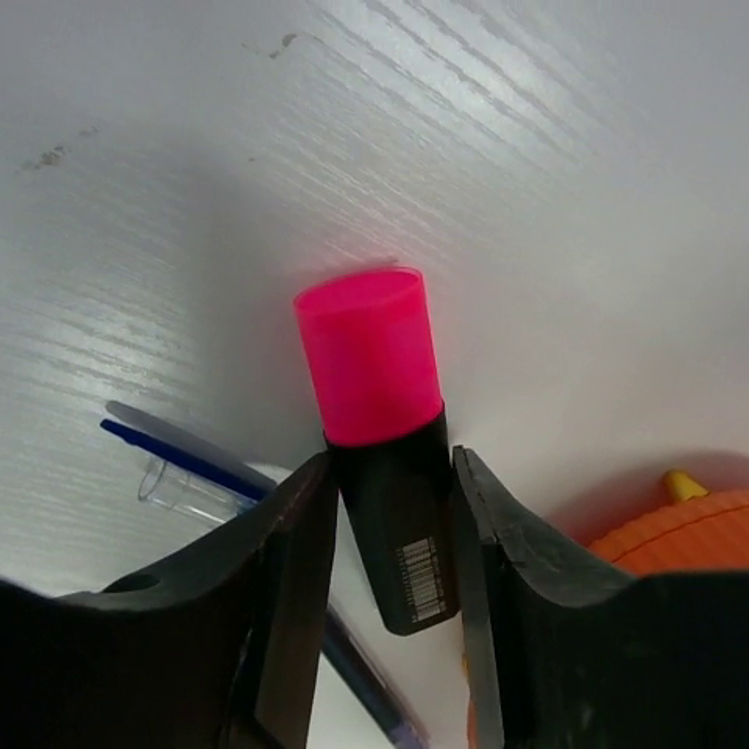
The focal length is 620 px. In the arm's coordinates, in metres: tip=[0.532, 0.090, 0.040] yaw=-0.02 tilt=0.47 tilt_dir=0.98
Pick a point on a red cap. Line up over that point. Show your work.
Red cap: pixel (365, 320)
Where the gripper would land: (393, 458)
Offset right in the picture ≈ -0.008 m
Offset up in the picture ≈ 0.043 m
Picture right, in the arm's axes = (cos(yaw), sin(yaw)) = (cos(-0.02), sin(-0.02)) = (1.000, -0.020)
Picture up, in the arm's axes = (-sin(yaw), cos(yaw)) = (0.020, 1.000)
Move = offset right × picture right + offset up × picture up = -0.008 × (1.000, -0.020) + 0.043 × (0.020, 1.000) = (-0.007, 0.043) m
Goal = tip + move = (0.532, 0.090) + (-0.007, 0.043) = (0.525, 0.133) m
Length of the move = √((-0.007)² + 0.043²) = 0.044 m
Lined up to begin with (within 0.02 m)? 0.044 ≥ 0.02, so no
